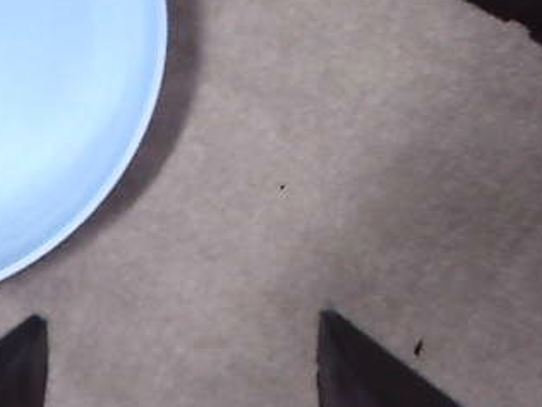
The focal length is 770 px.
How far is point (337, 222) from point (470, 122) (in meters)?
0.066

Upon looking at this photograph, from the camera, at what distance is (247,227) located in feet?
0.971

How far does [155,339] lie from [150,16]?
0.391 ft

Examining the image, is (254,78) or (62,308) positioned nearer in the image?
(62,308)

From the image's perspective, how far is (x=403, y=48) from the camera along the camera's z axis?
1.024ft

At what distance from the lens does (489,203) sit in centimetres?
30.7

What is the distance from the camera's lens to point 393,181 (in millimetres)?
304

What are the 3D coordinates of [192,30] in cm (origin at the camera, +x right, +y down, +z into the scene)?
(-3.1, -6.9, 30.4)

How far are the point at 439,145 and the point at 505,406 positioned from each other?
0.098 meters

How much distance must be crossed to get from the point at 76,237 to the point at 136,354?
0.049 meters

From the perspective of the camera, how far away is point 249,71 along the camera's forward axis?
304 mm

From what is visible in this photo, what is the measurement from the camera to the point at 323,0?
0.311 metres

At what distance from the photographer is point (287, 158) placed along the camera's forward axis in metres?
0.301

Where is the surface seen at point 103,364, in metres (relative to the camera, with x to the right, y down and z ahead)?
(-0.061, 0.059, 0.283)

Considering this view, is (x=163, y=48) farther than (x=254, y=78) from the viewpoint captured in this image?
No

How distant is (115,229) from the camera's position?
0.290m

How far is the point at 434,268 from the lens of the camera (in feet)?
0.989

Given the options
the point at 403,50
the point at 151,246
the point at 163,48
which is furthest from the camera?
the point at 403,50

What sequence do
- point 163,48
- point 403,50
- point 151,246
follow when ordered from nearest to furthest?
point 163,48
point 151,246
point 403,50

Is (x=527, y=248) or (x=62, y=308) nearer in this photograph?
(x=62, y=308)

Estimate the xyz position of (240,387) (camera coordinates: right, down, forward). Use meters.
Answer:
(-0.011, 0.067, 0.288)

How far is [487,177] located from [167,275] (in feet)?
0.421

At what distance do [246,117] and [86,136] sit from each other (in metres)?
0.063
